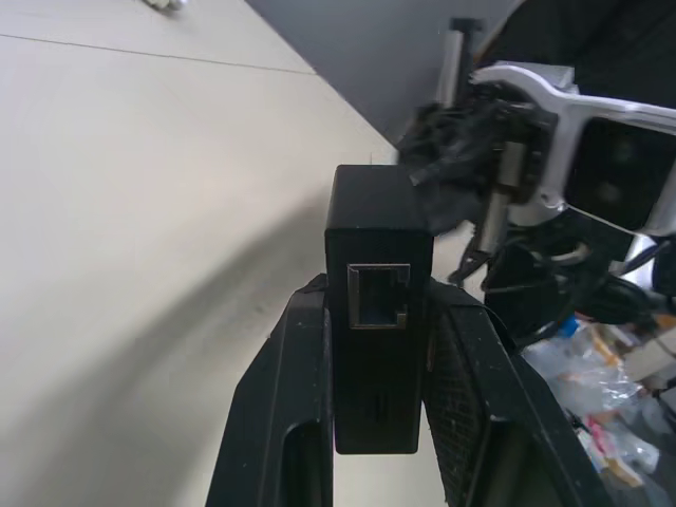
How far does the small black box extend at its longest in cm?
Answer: 6.8 centimeters
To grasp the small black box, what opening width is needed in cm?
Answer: 1.8 centimeters
